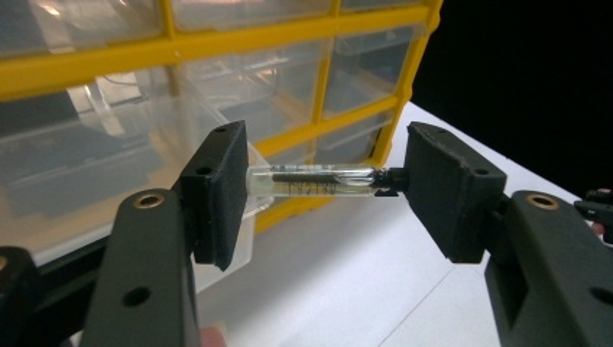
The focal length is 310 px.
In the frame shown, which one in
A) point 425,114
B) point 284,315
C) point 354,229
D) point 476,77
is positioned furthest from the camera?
point 476,77

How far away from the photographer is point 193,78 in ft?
0.62

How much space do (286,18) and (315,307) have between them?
24.3cm

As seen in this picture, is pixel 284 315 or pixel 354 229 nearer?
pixel 284 315

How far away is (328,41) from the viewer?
23.5cm

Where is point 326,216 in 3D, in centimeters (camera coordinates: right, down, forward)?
(2.3, 5.0, 37.2)

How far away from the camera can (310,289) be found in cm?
30.2

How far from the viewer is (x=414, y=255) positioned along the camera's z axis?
0.35 metres

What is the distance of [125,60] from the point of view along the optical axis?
154mm

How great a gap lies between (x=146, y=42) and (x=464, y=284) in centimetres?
35.4

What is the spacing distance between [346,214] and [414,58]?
0.619 feet

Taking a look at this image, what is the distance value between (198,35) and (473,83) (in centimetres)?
101.9

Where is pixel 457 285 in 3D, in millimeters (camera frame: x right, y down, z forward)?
(158, 117, 327)

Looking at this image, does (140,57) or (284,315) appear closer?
(140,57)

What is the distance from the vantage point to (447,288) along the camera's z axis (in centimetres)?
32.4

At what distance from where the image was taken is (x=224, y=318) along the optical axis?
0.27 meters

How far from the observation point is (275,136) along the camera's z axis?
0.900 feet
